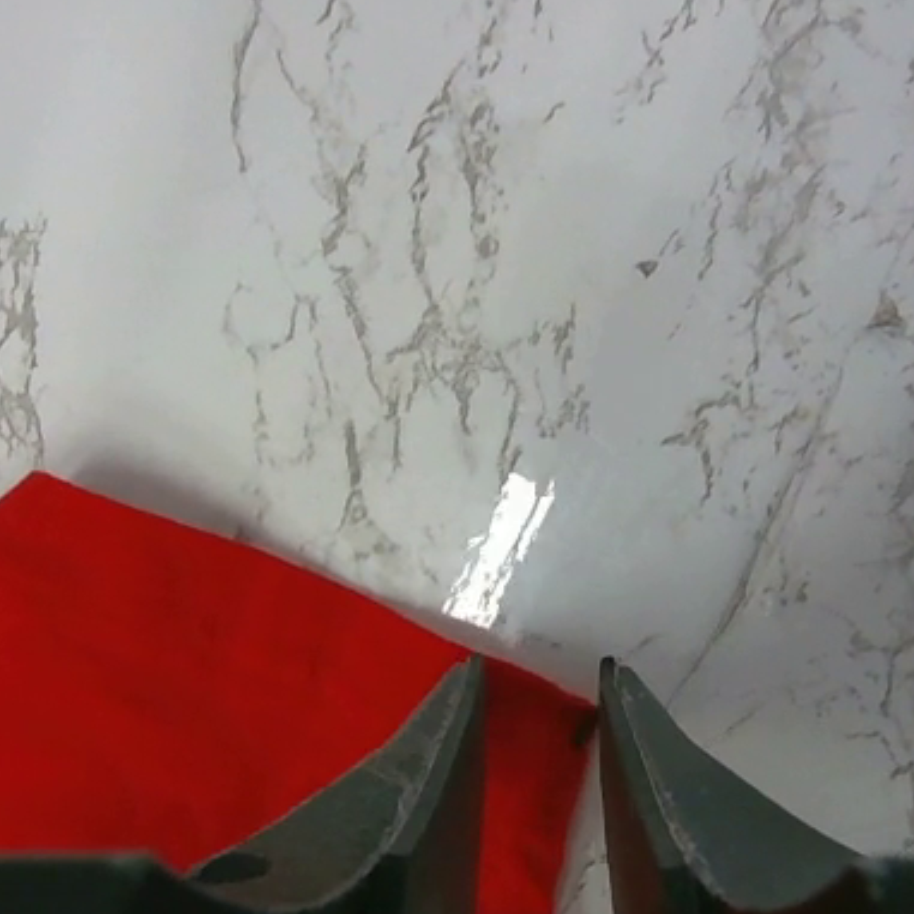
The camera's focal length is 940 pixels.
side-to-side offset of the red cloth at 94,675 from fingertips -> left: 81 mm
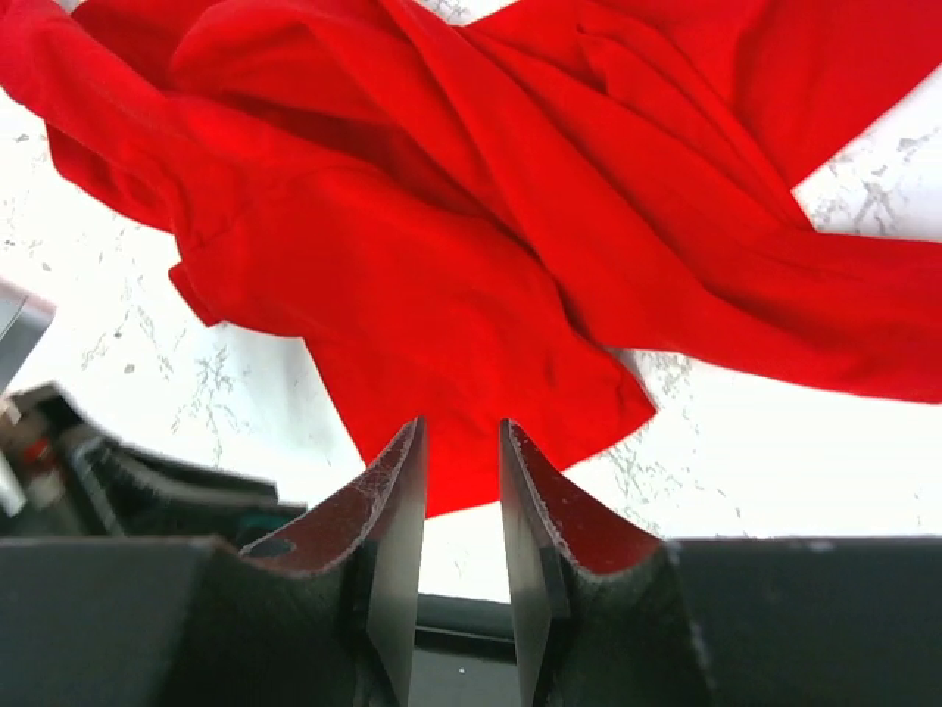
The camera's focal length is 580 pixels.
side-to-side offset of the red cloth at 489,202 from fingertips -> right: 13 mm
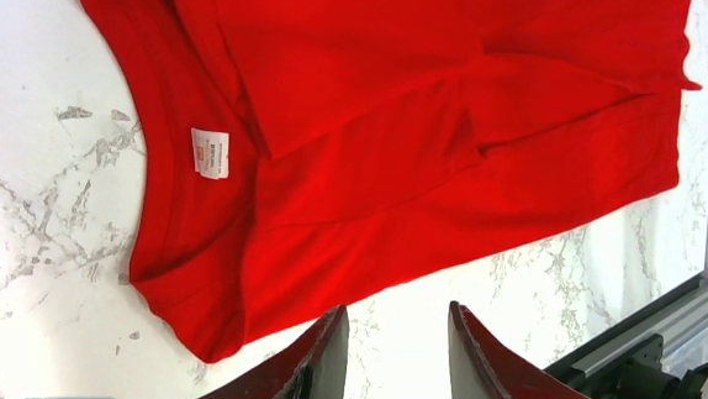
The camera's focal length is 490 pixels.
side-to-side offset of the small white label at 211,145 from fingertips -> left: 103 mm
